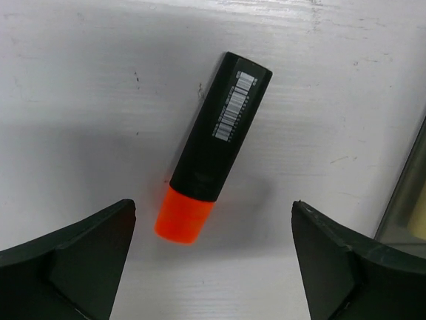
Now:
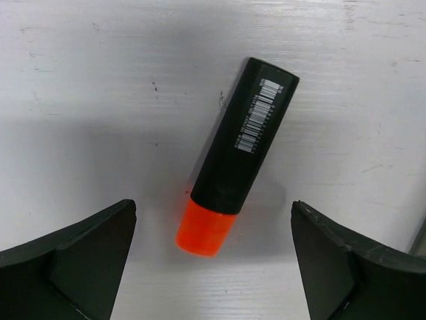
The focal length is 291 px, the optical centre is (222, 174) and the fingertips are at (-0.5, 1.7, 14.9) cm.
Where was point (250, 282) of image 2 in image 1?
[226, 272]
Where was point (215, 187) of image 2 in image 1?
[194, 174]
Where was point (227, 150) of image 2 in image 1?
[205, 139]
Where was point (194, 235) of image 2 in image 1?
[173, 222]
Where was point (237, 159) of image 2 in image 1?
[215, 147]
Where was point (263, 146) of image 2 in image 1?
[239, 135]
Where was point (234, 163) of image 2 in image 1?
[212, 151]
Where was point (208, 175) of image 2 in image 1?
[187, 162]
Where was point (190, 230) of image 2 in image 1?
[169, 218]
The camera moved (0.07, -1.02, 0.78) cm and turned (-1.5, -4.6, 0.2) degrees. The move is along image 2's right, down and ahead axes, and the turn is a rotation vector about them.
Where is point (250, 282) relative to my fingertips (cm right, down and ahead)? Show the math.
Same point in image 1: (226, 272)
Lens distortion: small
Corrected for the turn = (226, 272) rotated by (1.5, 4.6, -0.2) degrees = (250, 264)
Shift in y = 264 - 282 = -18 px
Pixels from centre = 264 - 174 = 90 px
Depth = (focal length * move down - pixels from centre * move ahead) / shift = (291 * (-1.02) - 90 * 0.78) / (-18) = (-296.82 - 70.2) / (-18) = -367.02 / (-18) = 20.4 cm
Right of the camera = (x - centre x) * depth / focal length = (250 - 222) * 20.4 / 291 = 2.0 cm
Down from the camera = (y - centre y) * depth / focal length = (282 - 174) * 20.4 / 291 = 7.6 cm
From the fingertips = (right, down, depth) - fingertips = (2.0, 7.6, 20.4) - (-0.5, 1.7, 14.9) = (2.5, 5.9, 5.5) cm
If I closed now, would that point be between the fingertips? no
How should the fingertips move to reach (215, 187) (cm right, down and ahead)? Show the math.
Same point in image 1: (194, 174)
Lens distortion: small
Corrected for the turn = (194, 174) rotated by (1.5, 4.6, -0.2) degrees = (217, 166)
Shift in y = 166 - 187 = -21 px
Pixels from centre = 166 - 174 = -8 px
Depth = (focal length * move down - pixels from centre * move ahead) / shift = (291 * (-1.02) - (-8) * 0.78) / (-21) = (-296.82 - (-6.24)) / (-21) = -290.58 / (-21) = 13.8 cm
Right of the camera = (x - centre x) * depth / focal length = (215 - 222) * 13.8 / 291 = -0.3 cm
Down from the camera = (y - centre y) * depth / focal length = (187 - 174) * 13.8 / 291 = 0.6 cm
From the fingertips = (right, down, depth) - fingertips = (-0.3, 0.6, 13.8) - (-0.5, 1.7, 14.9) = (0.2, -1.1, -1.1) cm
If I closed now, would that point be between the fingertips? maybe
